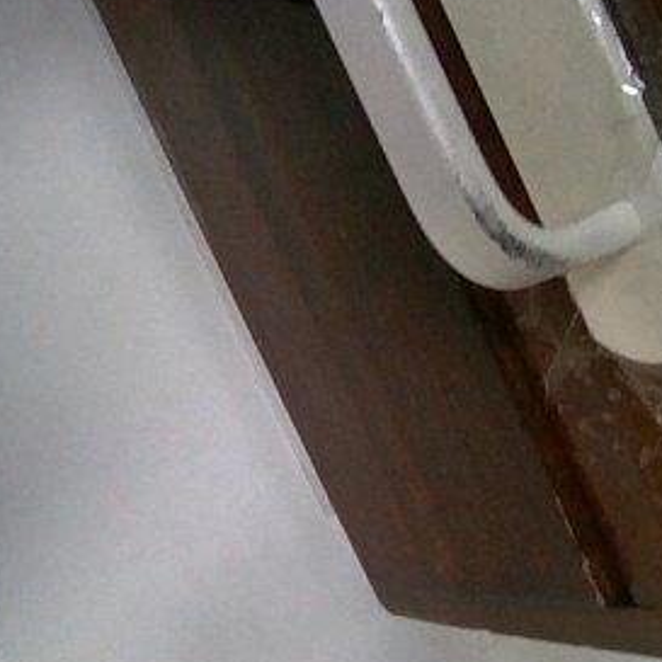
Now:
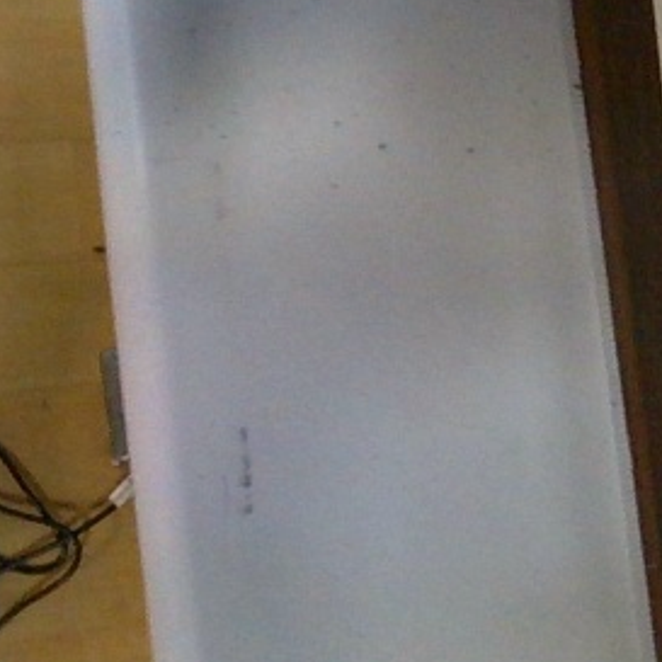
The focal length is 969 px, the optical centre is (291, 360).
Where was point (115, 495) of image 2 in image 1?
out of view
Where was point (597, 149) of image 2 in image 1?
[104, 17]
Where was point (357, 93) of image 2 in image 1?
out of view
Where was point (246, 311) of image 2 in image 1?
out of view
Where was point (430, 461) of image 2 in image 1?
[40, 307]
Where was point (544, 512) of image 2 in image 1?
[155, 324]
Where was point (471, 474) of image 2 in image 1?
[80, 308]
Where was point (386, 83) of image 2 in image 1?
out of view
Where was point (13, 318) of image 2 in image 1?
out of view
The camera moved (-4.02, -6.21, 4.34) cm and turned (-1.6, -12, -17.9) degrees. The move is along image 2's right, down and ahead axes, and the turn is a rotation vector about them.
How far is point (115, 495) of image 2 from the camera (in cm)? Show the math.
In image 1: out of view, so can't triangulate
Depth ≈ 96.1 cm
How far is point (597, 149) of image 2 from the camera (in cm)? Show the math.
In image 1: (104, 17)
Lens distortion: small
Corrected for the turn = (104, 17) rotated by (1.6, 12, 17.9) degrees = (424, -21)
Disparity in x = 424 - 597 = -173 px
Pixels from centre = 424 - 291 = 133 px
Depth = (focal length * move right - pixels from centre * move ahead) / disparity = (969 * (-4.02) - 133 * 4.34) / (-173) = (-3895.38 - 577.22) / (-173) = -4472.6 / (-173) = 25.9 cm
